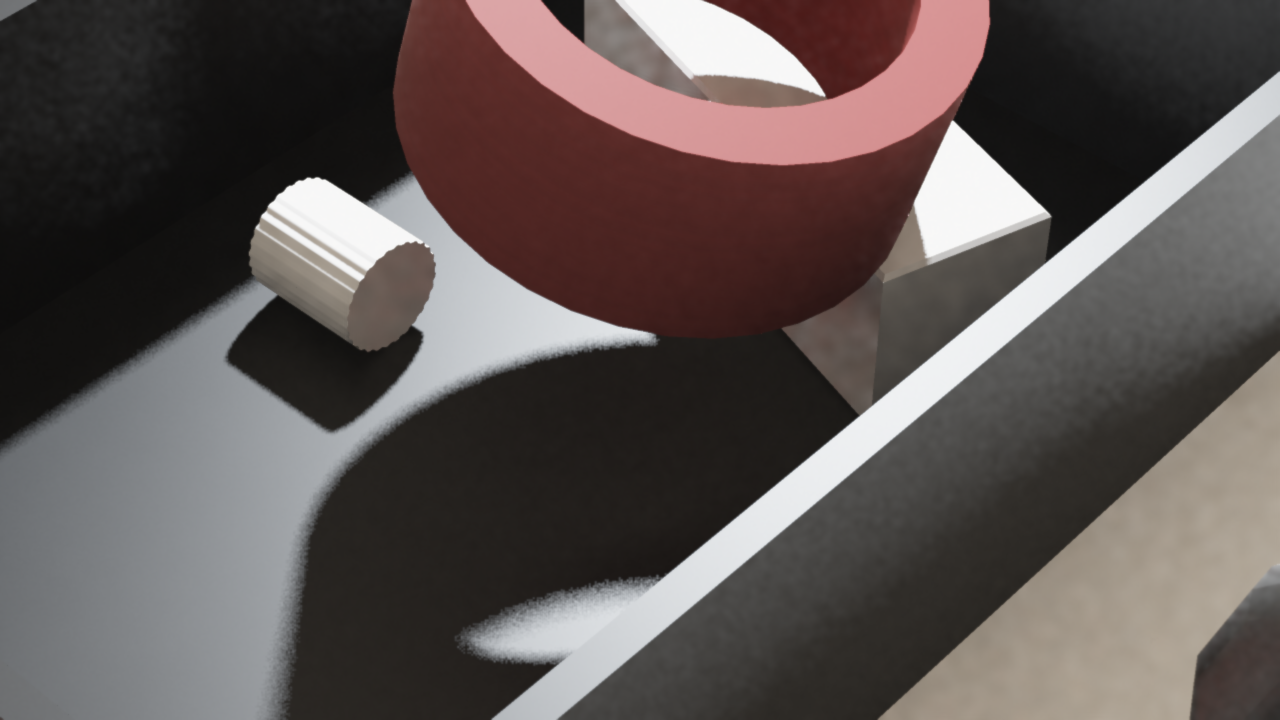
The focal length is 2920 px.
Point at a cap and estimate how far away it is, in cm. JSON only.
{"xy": [342, 264], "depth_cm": 57.6}
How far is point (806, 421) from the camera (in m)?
0.577
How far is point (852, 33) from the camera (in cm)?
56.1
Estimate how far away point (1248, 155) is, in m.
0.532
